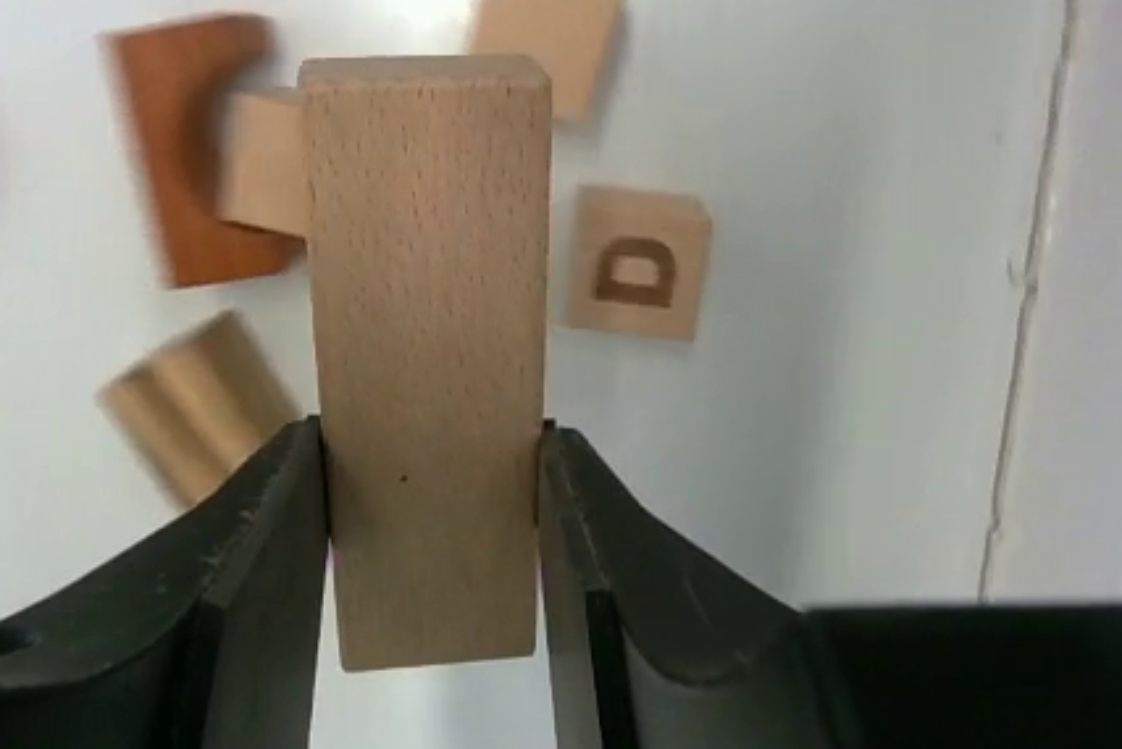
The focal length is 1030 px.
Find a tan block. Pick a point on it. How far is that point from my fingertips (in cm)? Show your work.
Where the fingertips would meet: at (433, 448), depth ≈ 14.9 cm
Tan block: at (642, 240), depth ≈ 23.0 cm
Ahead = object depth - fingertip depth = 23.0 - 14.9 = 8.1 cm
Right of the fingertips ≈ 4.3 cm
Down from the fingertips ≈ -3.6 cm
Total distance = √(ahead² + right² + down²) = √(8.1² + 4.3² + (-3.6)²) = 9.9 cm
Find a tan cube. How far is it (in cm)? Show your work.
Position in the image: (264, 166)
Opposite edges: (262, 93), (262, 227)
Apparent span = 227 - 93 = 134 px
True span ≈ 3.0 cm
Distance from the camera = focal length × true span / apparent span = 1030 × 3.0 / 134 = 23.1 cm
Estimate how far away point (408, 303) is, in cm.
12.7
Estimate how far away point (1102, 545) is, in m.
0.264
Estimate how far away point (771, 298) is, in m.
0.260
